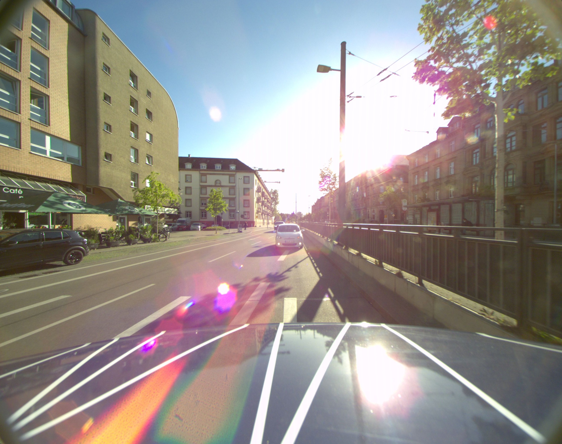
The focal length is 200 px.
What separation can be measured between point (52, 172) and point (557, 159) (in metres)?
45.4

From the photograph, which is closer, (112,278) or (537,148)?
(112,278)

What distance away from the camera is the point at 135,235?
574 inches

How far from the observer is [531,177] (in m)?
21.8

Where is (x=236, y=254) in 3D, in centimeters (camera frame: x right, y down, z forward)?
(-252, 166, 1082)

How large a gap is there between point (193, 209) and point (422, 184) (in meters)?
52.8

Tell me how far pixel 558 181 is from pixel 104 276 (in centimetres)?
3546

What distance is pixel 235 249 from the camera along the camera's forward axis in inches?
506

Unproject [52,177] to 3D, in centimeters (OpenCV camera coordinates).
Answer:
(-1697, -343, 1460)

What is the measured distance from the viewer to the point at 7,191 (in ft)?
38.8

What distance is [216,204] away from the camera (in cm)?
2799

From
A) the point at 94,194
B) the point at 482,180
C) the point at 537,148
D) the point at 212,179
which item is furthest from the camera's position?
the point at 212,179

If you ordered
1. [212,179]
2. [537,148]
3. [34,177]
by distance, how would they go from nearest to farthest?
[34,177], [537,148], [212,179]

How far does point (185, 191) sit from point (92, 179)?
3546 centimetres

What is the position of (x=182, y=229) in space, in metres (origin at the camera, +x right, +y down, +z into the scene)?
(-17.37, 0.93, 34.41)

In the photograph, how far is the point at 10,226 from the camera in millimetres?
8953

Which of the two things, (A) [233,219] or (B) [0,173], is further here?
(A) [233,219]

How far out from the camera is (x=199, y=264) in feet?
27.6

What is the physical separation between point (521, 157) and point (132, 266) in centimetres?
3662

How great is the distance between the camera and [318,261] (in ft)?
26.8

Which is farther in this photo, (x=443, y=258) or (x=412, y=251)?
(x=412, y=251)

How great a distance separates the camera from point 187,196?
168 feet

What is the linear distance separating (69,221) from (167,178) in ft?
41.7
